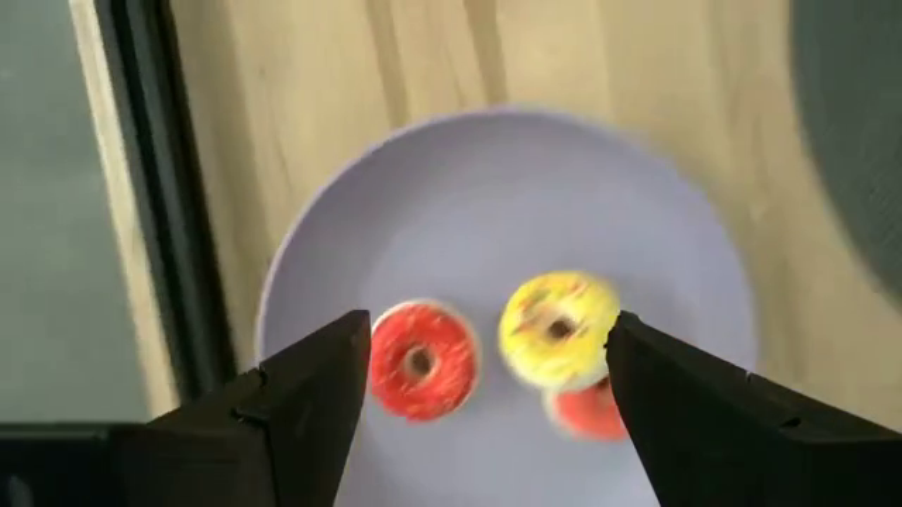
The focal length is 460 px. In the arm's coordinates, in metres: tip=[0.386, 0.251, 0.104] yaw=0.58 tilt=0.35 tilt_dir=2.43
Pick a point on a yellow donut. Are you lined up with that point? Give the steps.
Yellow donut: pixel (558, 327)
Going straight down, the gripper lands at: (499, 299)
Error right in the picture ≈ 0.023 m
Error up in the picture ≈ -0.008 m
Picture right, in the arm's axes = (cos(yaw), sin(yaw)) = (cos(0.58), sin(0.58)) = (0.836, 0.548)
Picture up, in the arm's axes = (-sin(yaw), cos(yaw)) = (-0.548, 0.836)
Move = error right × picture right + error up × picture up = 0.023 × (0.836, 0.548) + (-0.008) × (-0.548, 0.836) = (0.024, 0.006) m
Target = tip + move = (0.386, 0.251) + (0.024, 0.006) = (0.410, 0.257) m
Length of the move = √(0.024² + 0.006²) = 0.025 m
Lined up (within 0.02 m)? 0.025 ≥ 0.02, so no
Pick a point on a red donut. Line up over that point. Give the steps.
Red donut: pixel (588, 410)
Going straight down, the gripper lands at: (499, 299)
Error right in the picture ≈ 0.035 m
Error up in the picture ≈ -0.041 m
Picture right, in the arm's axes = (cos(yaw), sin(yaw)) = (cos(0.58), sin(0.58)) = (0.836, 0.548)
Picture up, in the arm's axes = (-sin(yaw), cos(yaw)) = (-0.548, 0.836)
Move = error right × picture right + error up × picture up = 0.035 × (0.836, 0.548) + (-0.041) × (-0.548, 0.836) = (0.052, -0.015) m
Target = tip + move = (0.386, 0.251) + (0.052, -0.015) = (0.438, 0.236) m
Length of the move = √(0.052² + (-0.015)²) = 0.054 m
Lined up before the move (within 0.02 m)? 0.054 ≥ 0.02, so no
